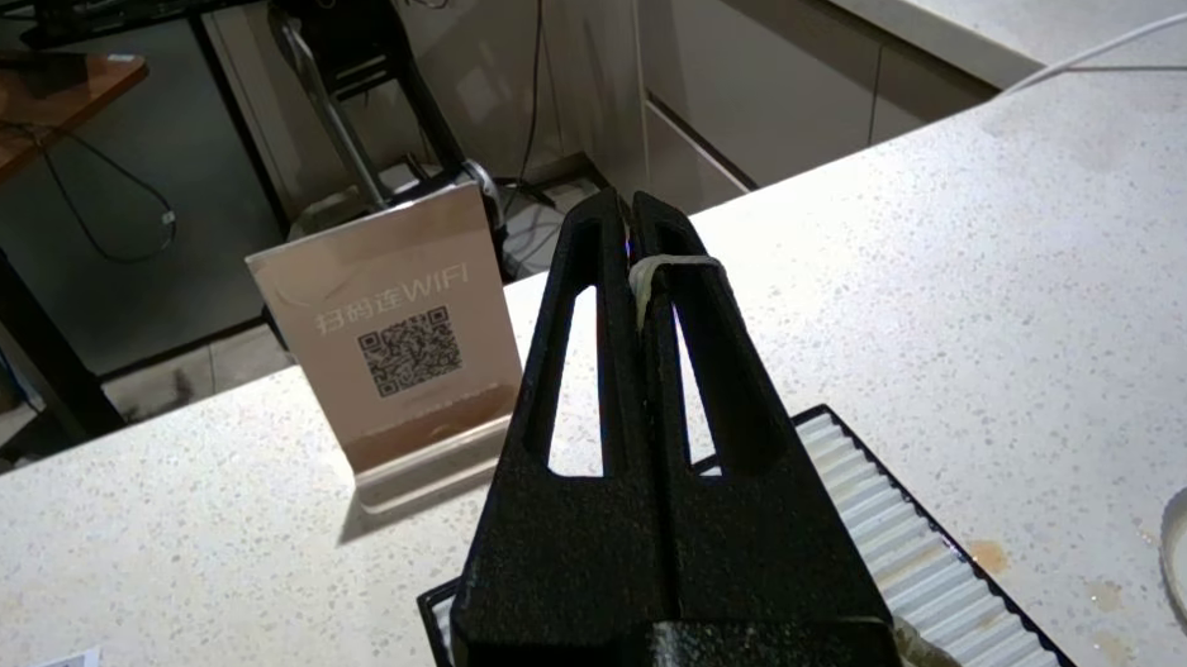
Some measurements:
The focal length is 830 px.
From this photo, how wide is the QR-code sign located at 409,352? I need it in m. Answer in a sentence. The QR-code sign located at 409,352 measures 0.044 metres across.
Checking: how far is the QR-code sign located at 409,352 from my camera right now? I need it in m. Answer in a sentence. The camera is separated from the QR-code sign located at 409,352 by 0.403 metres.
